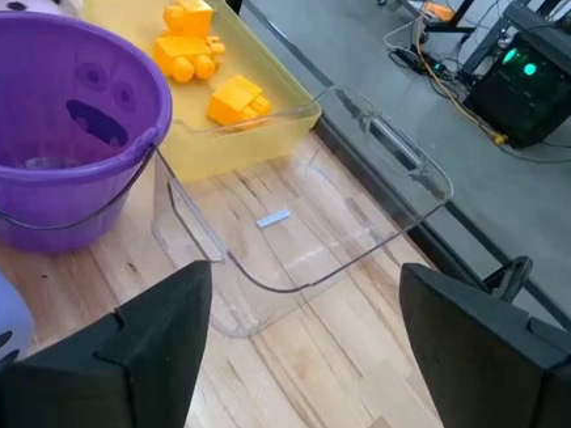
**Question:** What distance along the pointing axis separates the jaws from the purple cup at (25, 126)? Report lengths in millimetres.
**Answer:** 267

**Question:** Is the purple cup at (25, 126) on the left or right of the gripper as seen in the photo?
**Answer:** left

